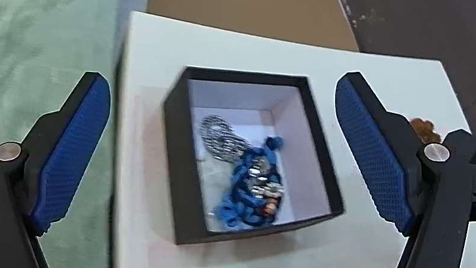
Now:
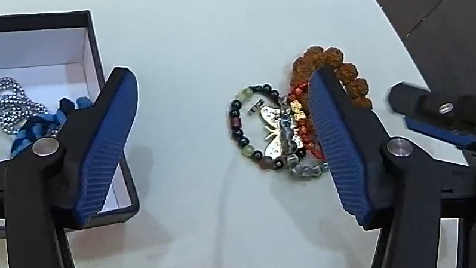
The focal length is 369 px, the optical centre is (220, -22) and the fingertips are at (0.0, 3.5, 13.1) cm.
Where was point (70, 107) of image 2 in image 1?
[274, 143]
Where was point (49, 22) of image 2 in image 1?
[274, 80]
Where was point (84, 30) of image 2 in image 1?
[295, 89]
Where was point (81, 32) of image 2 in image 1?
[292, 90]
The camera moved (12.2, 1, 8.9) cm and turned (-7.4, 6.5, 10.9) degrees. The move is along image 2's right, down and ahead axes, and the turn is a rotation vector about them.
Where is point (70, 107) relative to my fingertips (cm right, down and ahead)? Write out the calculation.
In image 1: (274, 143)
Lens distortion: too large to triangulate
Estimated depth: about 19.9 cm
Right of the camera: about -9.0 cm
Down from the camera: about 7.7 cm
From the fingertips = (right, down, depth) - fingertips = (-9.0, 7.7, 19.9) - (0.0, 3.5, 13.1) = (-9.0, 4.2, 6.8) cm
Between the fingers? no
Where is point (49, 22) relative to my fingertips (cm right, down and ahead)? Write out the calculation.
In image 1: (274, 80)
Lens distortion: too large to triangulate
Estimated depth: about 19.6 cm
Right of the camera: about -9.9 cm
Down from the camera: about 2.5 cm
From the fingertips = (right, down, depth) - fingertips = (-9.9, 2.5, 19.6) - (0.0, 3.5, 13.1) = (-9.9, -1.0, 6.5) cm
Between the fingers? no
